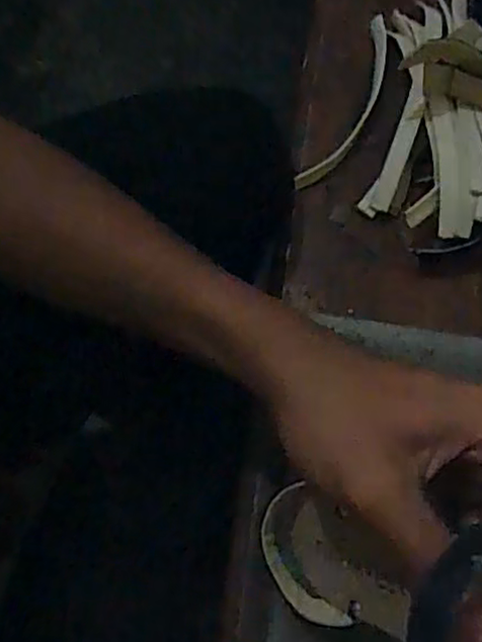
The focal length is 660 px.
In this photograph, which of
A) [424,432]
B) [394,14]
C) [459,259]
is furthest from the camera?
[394,14]

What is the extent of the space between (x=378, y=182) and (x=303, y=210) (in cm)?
5.2

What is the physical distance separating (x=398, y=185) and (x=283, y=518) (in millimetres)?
222

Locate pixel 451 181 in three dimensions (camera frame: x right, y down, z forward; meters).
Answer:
(0.132, -0.088, 0.416)

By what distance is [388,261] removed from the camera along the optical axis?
43.0 cm

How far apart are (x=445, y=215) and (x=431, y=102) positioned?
79mm

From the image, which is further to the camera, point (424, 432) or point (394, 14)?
point (394, 14)

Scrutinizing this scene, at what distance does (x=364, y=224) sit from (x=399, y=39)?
158 millimetres

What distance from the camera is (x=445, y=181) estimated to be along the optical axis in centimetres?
41.7

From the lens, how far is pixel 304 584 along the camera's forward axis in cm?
33.9

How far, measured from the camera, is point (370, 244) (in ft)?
1.425

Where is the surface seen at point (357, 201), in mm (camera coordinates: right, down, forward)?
(78, -80, 438)

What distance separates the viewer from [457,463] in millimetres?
253

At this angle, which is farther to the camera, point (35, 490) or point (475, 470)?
point (35, 490)

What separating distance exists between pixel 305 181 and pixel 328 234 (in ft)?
0.125

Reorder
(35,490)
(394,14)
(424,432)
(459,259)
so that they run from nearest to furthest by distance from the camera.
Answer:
(424,432) → (459,259) → (394,14) → (35,490)

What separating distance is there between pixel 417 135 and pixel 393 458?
260 millimetres

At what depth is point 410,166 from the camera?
1.414 ft

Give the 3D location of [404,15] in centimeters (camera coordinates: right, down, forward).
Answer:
(12.1, -22.6, 48.0)

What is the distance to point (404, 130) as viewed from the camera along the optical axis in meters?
0.436

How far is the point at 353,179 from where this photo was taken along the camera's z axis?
0.442 meters

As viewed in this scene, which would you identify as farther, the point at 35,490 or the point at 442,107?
the point at 35,490

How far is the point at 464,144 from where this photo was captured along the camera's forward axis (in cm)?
41.8
